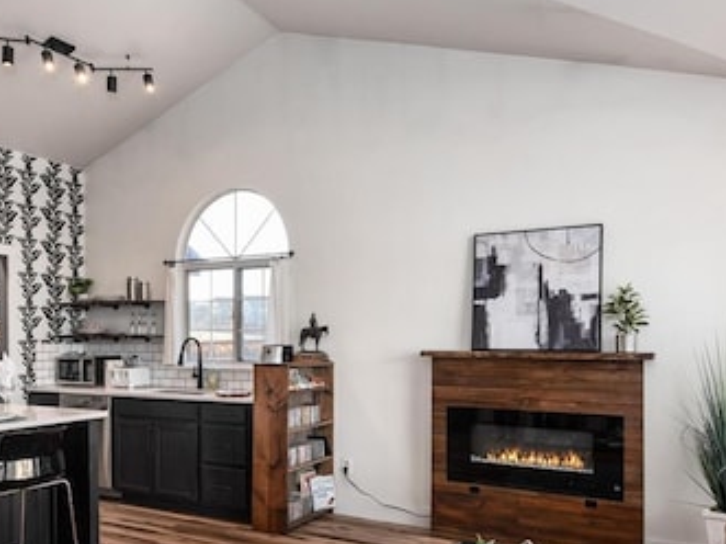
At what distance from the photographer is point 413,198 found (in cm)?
504

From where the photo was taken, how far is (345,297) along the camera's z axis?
5.20 metres

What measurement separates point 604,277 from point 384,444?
193 centimetres

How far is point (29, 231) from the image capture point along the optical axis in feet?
19.9

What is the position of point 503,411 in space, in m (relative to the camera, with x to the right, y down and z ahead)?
(0.93, 0.94, 4.48)

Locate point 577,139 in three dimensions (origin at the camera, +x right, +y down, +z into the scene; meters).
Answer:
(1.37, -0.83, 4.55)

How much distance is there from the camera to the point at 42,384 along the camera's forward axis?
598 centimetres

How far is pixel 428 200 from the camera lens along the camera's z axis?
16.3 feet

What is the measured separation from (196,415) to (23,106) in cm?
287

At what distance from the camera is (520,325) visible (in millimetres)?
4537

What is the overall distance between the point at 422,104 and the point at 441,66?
0.92 feet

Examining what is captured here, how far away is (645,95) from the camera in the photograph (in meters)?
4.38

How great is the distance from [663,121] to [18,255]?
5234mm

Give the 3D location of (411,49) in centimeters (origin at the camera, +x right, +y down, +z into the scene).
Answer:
(33, -159, 513)

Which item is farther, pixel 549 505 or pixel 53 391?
pixel 53 391

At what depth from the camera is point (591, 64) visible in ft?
14.9

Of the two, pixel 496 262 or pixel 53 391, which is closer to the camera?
pixel 496 262

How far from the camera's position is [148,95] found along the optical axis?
582 centimetres

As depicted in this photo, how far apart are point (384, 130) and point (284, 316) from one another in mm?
1621

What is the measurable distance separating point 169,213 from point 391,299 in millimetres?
2341
